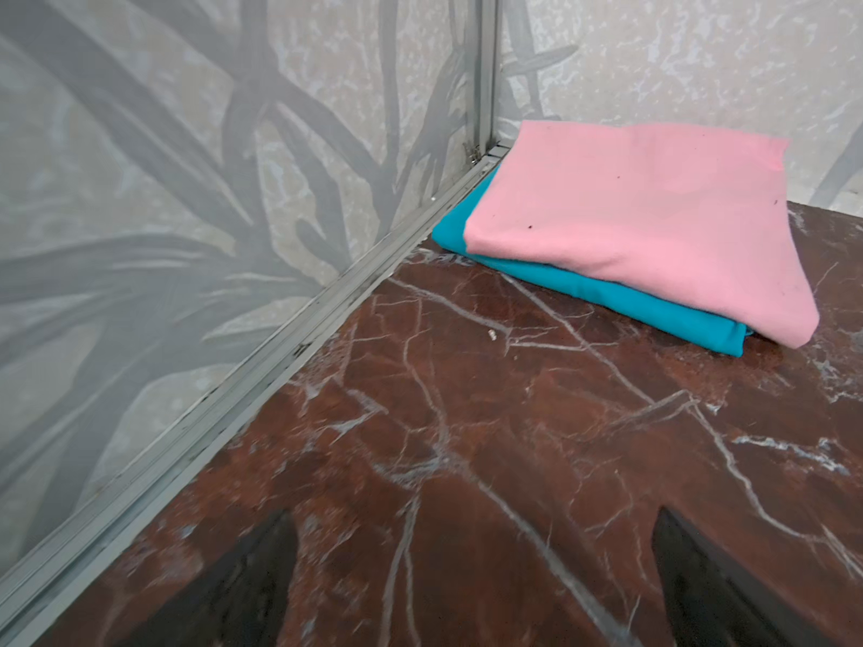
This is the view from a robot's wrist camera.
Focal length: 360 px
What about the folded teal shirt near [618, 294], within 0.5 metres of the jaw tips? yes
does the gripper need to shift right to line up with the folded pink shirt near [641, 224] yes
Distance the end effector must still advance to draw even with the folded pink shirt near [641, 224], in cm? 18.8 centimetres
